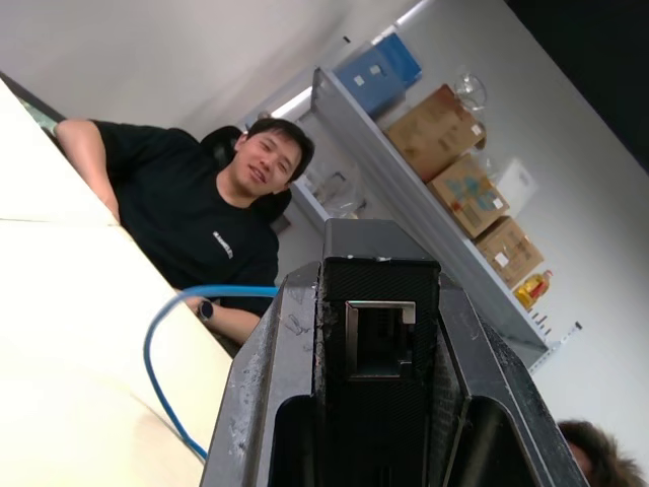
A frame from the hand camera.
Say whether the small black box at pixel column 377, row 305 sits closer to the lens than pixel column 138, row 219 does. (Y/N) -> Y
Of the two, pixel column 243, row 231 and pixel column 343, row 345, which one is farther back? -> pixel column 243, row 231
Please tell me the depth of pixel column 405, row 289 as seen from the camera. Measure in centimetres. Round it. Number only. -> 7
Is the camera closer to pixel column 75, row 191 than to pixel column 349, row 309? (Y/N) -> N
Let me know whether pixel column 131, row 143 is farther from the camera than 200 centimetres. (Y/N) -> N
